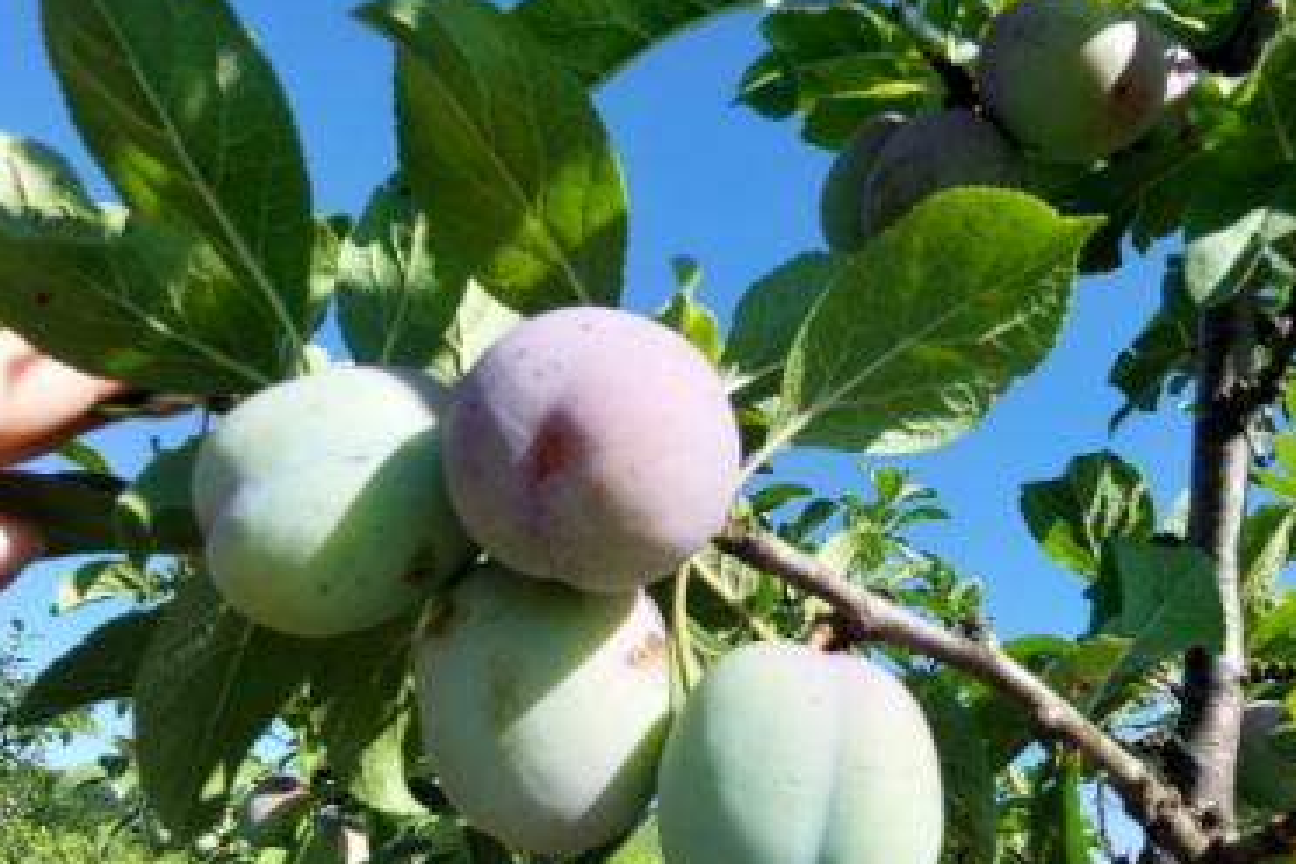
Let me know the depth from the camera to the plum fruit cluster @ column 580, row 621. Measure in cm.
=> 25.0
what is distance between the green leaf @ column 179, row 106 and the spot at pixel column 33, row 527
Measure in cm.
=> 8.6
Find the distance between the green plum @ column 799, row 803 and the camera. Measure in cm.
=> 24.6
